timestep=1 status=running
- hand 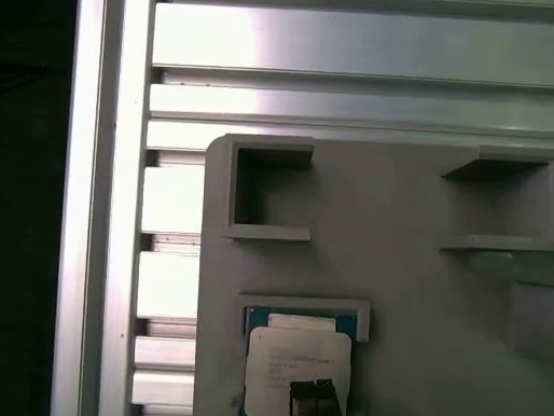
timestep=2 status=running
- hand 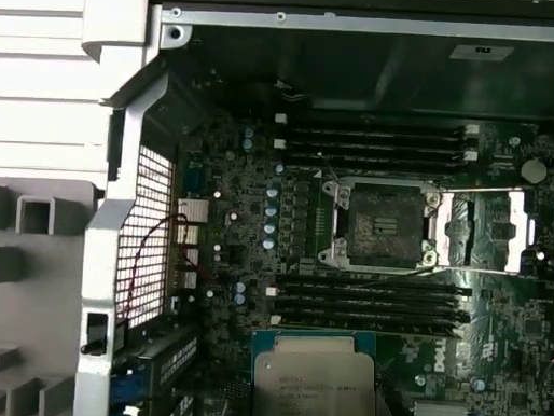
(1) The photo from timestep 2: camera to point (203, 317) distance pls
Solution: around 34.5cm
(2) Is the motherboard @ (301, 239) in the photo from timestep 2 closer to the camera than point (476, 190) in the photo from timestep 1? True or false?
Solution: false
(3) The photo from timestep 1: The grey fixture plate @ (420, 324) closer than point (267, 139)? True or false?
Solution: false
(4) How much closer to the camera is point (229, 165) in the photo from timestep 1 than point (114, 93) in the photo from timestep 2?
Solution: 5.3cm
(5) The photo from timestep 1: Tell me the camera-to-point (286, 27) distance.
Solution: around 21.0cm
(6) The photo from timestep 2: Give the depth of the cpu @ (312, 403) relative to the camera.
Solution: around 14.7cm
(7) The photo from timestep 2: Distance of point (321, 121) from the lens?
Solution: around 34.9cm
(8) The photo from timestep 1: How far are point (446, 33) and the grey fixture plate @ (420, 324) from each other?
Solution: around 13.9cm
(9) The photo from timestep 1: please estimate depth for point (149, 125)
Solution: around 20.8cm
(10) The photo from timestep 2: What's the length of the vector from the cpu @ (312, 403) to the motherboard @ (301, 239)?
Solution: around 19.9cm
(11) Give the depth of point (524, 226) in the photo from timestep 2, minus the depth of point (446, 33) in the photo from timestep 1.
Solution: 8.1cm
